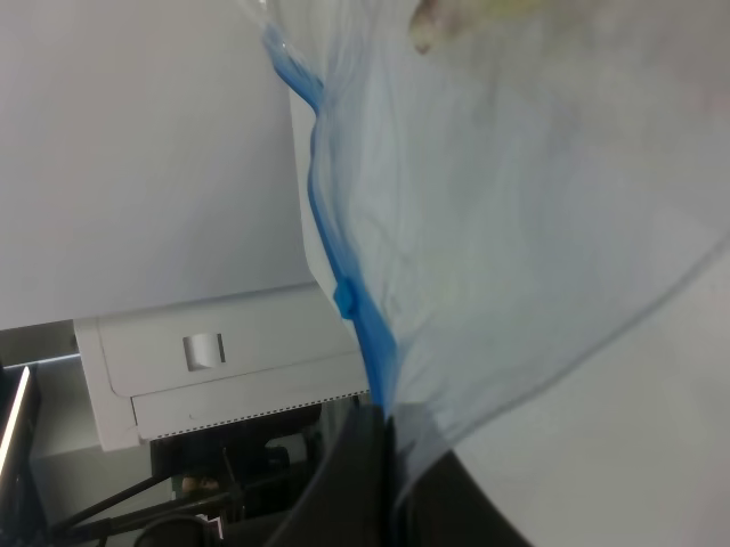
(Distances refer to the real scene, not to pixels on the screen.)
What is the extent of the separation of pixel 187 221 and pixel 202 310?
0.430 metres

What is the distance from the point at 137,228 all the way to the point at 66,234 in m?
0.070

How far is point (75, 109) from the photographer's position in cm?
66.9

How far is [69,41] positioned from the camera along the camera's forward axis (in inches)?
25.16

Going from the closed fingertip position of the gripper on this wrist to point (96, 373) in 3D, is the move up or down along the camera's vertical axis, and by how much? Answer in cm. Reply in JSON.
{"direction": "down", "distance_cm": 13.0}

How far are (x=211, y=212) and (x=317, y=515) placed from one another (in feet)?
2.282

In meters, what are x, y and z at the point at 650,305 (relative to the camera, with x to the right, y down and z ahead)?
(0.097, 0.009, 0.233)

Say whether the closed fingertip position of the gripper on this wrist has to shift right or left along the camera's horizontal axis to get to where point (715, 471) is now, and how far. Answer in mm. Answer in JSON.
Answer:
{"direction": "right", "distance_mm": 104}

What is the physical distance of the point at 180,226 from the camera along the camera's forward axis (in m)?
0.751

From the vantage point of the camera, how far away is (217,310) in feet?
3.816

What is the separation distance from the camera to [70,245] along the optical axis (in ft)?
2.404

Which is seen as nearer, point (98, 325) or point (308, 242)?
point (308, 242)

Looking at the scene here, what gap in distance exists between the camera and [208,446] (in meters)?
1.933

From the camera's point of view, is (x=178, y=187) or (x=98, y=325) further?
(x=98, y=325)

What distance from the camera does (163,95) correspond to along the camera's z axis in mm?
681

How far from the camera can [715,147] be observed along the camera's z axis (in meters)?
0.196

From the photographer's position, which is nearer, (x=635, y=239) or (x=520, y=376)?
(x=635, y=239)

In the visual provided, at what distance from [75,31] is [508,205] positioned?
0.499m

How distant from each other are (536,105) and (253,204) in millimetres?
515

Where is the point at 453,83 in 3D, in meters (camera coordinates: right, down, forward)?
(0.046, -0.099, 0.350)

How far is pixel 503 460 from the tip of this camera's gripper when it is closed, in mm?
251

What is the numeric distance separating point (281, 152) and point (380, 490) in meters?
0.675

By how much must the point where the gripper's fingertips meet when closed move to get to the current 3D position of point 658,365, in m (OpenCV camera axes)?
(0.094, -0.002, 0.111)

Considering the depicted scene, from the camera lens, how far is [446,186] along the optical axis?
37.6 cm

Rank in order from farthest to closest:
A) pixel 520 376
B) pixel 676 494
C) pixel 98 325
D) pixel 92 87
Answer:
pixel 98 325, pixel 92 87, pixel 520 376, pixel 676 494

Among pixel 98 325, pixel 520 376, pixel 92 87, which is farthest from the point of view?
pixel 98 325

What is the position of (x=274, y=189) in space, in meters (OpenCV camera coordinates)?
(-0.097, -0.098, 0.757)
